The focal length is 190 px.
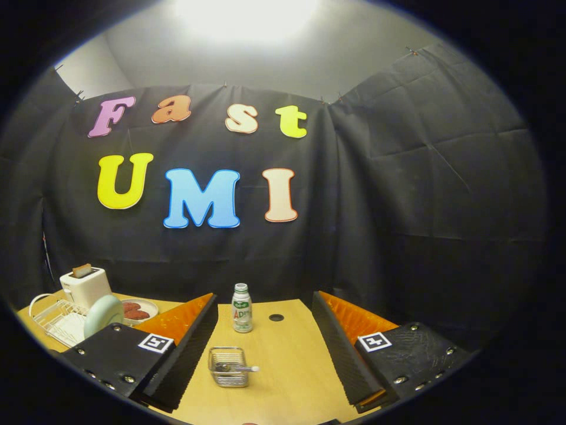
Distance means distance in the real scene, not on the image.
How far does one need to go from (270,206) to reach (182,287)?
2.026ft

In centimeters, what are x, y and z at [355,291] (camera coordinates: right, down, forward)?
(35.4, 42.6, 80.1)

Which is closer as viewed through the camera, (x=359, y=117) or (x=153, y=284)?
(x=153, y=284)

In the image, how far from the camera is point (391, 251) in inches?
26.78

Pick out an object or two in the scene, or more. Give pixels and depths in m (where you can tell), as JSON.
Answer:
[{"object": "table", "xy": [287, 366]}, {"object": "small wire basket", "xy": [229, 366]}, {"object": "pale green plate", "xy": [102, 314]}, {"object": "white wire dish rack", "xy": [58, 321]}, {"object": "small bottle", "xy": [242, 307], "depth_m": 0.476}, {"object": "white toaster", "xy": [85, 285]}]

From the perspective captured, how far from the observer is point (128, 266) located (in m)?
0.643

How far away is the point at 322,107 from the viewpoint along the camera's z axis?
1.095m

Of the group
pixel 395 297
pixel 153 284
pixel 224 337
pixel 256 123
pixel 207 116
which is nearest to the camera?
pixel 224 337

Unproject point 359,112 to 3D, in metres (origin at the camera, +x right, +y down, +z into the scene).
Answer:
(0.440, -0.642, 0.882)

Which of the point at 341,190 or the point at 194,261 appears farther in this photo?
the point at 341,190

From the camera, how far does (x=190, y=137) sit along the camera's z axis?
32.20 inches

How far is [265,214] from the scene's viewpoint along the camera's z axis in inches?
36.69

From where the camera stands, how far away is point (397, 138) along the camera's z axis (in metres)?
0.687

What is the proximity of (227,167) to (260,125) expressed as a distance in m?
0.347

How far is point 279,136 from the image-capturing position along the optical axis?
1.000 m

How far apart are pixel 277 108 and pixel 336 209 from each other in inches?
30.26

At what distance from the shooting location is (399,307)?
0.573 meters

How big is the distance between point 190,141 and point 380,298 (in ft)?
3.988
